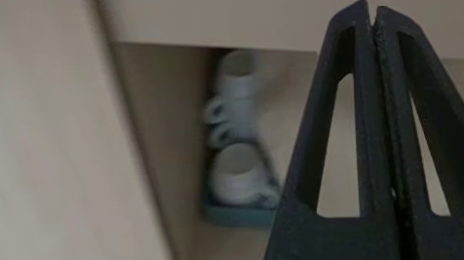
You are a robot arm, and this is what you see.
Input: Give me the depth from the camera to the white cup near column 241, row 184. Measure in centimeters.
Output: ~76.9 centimeters
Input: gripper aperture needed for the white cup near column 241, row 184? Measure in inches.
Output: ~2.9 inches
